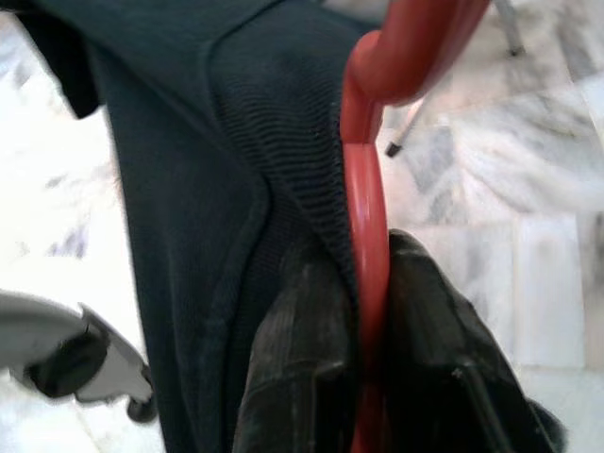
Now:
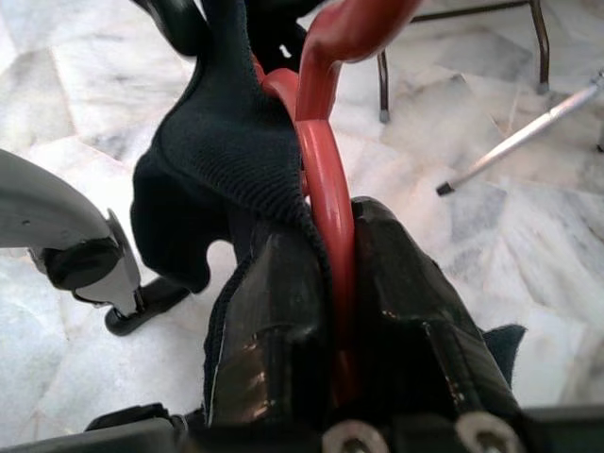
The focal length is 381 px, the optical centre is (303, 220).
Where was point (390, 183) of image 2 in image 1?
hidden
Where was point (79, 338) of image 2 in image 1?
[111, 444]
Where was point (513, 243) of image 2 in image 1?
[477, 169]
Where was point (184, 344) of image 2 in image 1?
hidden
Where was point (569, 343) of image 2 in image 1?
[567, 236]
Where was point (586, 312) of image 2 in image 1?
[569, 201]
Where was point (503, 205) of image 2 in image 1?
[451, 139]
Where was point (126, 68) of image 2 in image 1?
[56, 171]
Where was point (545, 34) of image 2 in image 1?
out of view
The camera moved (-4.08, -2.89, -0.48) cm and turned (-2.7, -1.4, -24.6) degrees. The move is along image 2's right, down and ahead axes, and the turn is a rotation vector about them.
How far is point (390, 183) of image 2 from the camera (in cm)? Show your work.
In image 1: hidden, so can't triangulate
Depth ≈ 92.5 cm
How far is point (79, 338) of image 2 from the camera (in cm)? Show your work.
In image 1: (111, 444)
Lens distortion: small
With the camera's turn undone = (111, 444) rotated by (2.7, 1.4, 24.6) degrees = (57, 324)
Shift in x = 57 - 79 = -22 px
Pixels from centre = 57 - 303 = -246 px
Depth = (focal length × move right - pixels from centre × move ahead) / shift = (381 × (-4.08) - (-246) × (-0.48)) / (-22) = (-1554.48 - 118.08) / (-22) = -1672.56 / (-22) = 76.0 cm
